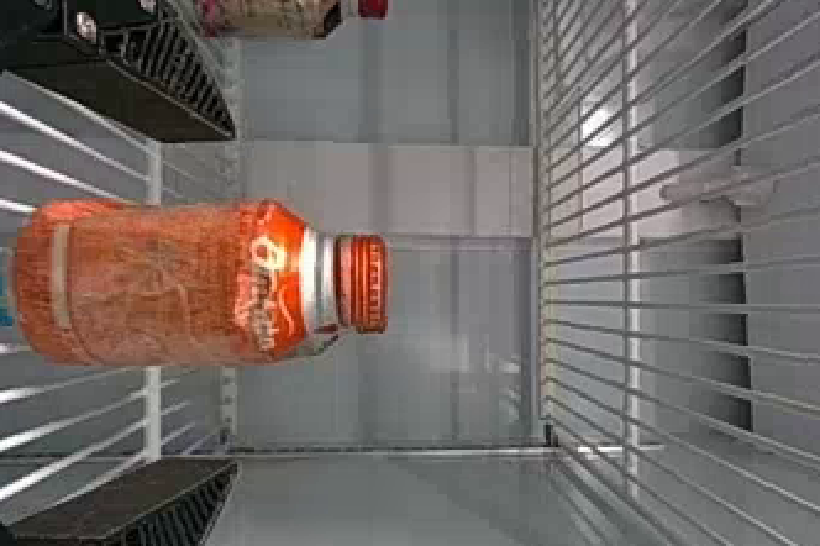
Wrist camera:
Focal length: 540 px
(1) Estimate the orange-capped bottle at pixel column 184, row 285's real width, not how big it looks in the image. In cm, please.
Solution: It's about 5.8 cm across.
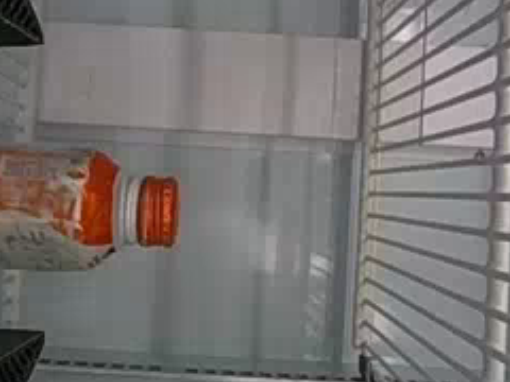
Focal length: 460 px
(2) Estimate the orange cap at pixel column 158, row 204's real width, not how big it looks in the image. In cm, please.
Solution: It's about 1.9 cm across.
